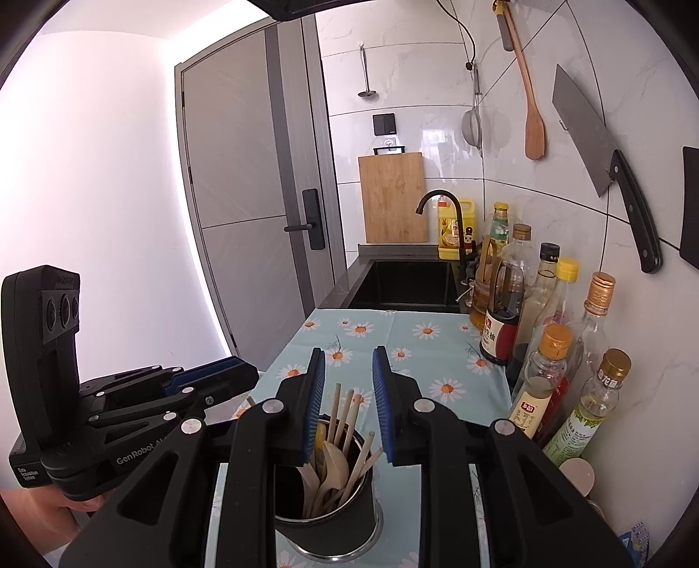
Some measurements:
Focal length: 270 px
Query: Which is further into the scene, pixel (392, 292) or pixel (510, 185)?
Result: pixel (392, 292)
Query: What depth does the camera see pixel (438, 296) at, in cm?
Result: 104.3 cm
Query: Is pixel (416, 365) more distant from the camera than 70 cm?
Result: nope
